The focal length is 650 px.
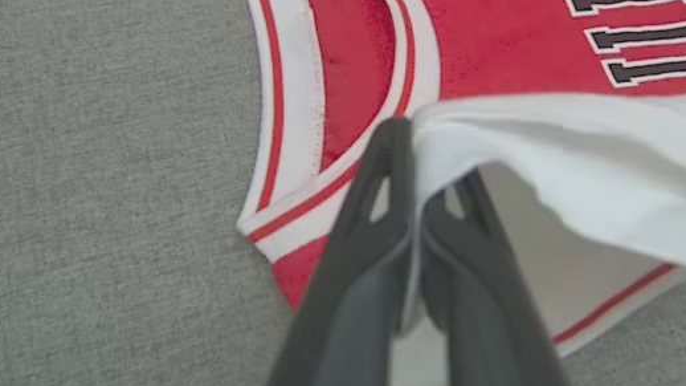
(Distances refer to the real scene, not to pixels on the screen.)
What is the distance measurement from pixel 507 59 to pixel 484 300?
0.608ft

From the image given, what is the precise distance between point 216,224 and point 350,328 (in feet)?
0.501

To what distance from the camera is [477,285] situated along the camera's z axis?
2.90 inches

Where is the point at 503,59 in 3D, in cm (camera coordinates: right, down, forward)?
(6.1, -5.1, 24.0)

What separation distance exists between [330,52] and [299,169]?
47 mm

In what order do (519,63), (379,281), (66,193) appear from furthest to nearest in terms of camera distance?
1. (519,63)
2. (66,193)
3. (379,281)

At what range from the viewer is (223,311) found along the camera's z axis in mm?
208

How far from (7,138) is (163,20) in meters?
0.066

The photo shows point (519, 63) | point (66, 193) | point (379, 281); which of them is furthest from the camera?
point (519, 63)

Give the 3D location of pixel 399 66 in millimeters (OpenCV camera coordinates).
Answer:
(20, -46, 232)

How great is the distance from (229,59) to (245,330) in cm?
9.5

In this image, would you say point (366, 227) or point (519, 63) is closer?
point (366, 227)

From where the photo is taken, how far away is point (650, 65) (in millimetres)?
244

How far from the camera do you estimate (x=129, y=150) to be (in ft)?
0.729

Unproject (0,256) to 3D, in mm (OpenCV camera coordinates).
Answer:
(-104, 19, 209)

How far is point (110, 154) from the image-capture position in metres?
0.221

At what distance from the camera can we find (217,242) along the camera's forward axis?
21.5 centimetres

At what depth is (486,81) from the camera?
23.4cm

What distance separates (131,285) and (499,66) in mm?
147

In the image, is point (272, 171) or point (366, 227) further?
point (272, 171)

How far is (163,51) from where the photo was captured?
0.236 m

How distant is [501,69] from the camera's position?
0.779 feet
